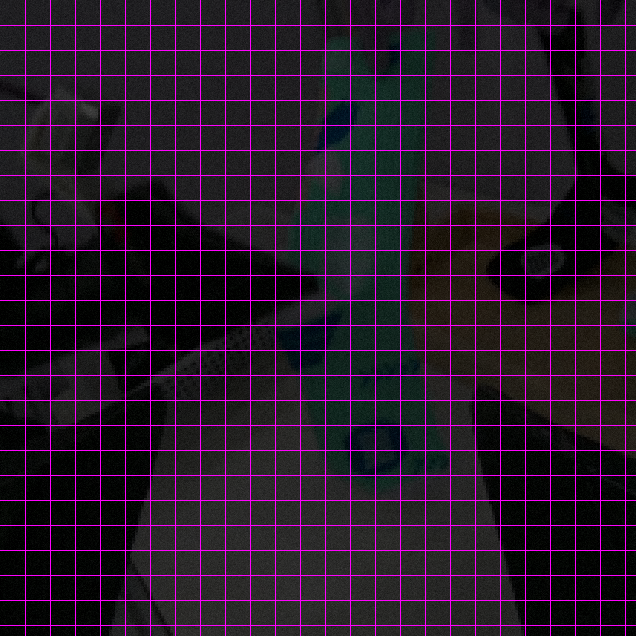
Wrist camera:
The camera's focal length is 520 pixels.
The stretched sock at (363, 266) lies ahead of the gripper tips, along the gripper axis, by 167 mm.
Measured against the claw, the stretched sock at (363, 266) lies right.
